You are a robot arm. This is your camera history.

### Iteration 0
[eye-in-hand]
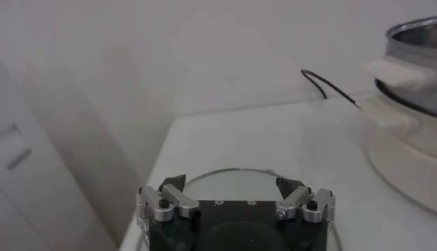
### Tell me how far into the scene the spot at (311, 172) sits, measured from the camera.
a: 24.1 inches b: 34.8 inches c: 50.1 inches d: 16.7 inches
d

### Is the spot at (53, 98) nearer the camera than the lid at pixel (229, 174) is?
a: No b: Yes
a

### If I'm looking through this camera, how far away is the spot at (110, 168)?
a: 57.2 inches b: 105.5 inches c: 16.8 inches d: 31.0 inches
d


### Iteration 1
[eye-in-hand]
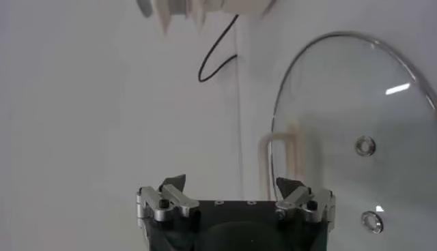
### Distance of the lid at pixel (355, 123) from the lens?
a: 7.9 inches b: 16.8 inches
a

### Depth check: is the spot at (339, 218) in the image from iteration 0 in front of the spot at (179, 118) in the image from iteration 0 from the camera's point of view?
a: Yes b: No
a

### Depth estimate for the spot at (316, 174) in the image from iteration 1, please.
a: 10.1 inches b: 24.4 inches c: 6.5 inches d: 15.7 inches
a

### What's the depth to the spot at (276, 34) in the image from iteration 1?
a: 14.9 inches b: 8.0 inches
a

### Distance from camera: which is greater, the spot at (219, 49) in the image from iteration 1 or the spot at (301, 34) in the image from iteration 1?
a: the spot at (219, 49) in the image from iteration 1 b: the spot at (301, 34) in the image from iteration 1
a

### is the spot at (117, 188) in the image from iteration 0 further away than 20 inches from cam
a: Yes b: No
a

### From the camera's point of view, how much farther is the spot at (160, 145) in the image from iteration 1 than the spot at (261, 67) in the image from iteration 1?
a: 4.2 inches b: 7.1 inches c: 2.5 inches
b

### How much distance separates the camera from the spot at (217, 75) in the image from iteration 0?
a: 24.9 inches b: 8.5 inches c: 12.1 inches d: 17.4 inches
a

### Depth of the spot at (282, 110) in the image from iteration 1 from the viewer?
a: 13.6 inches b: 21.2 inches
a

